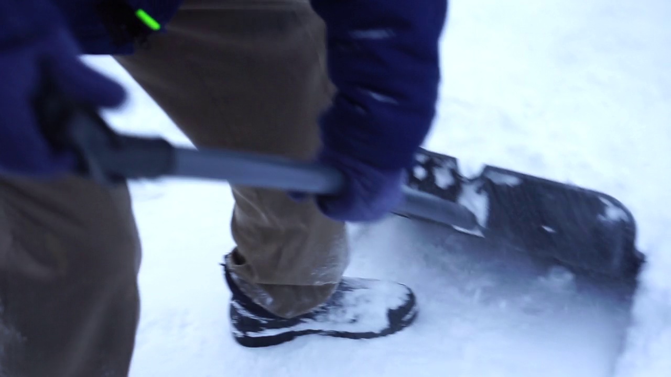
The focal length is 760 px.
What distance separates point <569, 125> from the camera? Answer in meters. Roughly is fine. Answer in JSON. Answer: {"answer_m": 1.6}
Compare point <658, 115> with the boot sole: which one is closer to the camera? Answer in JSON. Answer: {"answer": "boot sole"}
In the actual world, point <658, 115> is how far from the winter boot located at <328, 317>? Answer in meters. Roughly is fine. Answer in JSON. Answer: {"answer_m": 0.9}
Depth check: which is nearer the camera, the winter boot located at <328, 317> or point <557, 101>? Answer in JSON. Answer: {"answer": "winter boot located at <328, 317>"}
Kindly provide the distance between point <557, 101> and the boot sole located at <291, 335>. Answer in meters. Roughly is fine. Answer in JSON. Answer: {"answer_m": 0.8}
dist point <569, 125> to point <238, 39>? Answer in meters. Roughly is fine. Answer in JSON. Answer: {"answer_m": 0.8}
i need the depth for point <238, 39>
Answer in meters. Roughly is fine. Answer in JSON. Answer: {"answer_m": 1.0}
